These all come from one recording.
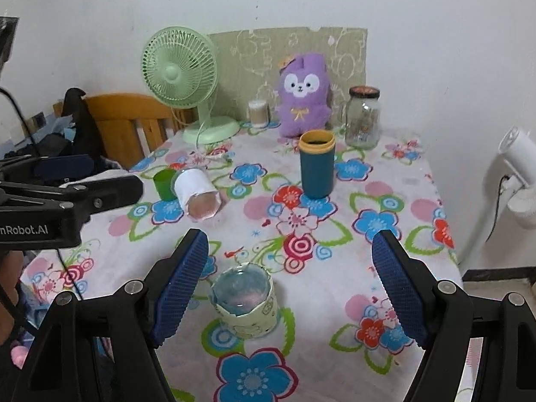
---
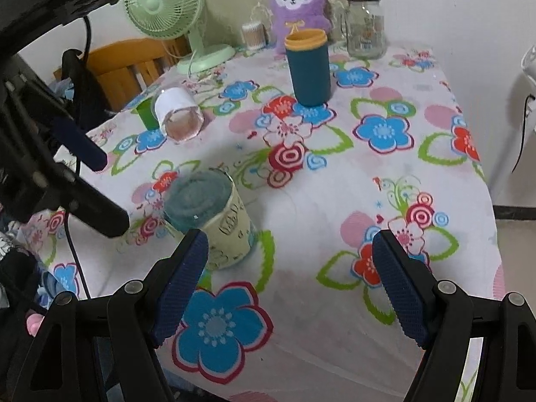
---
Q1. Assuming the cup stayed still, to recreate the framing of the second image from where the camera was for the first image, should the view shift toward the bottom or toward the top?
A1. toward the bottom

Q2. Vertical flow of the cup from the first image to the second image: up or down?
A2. up

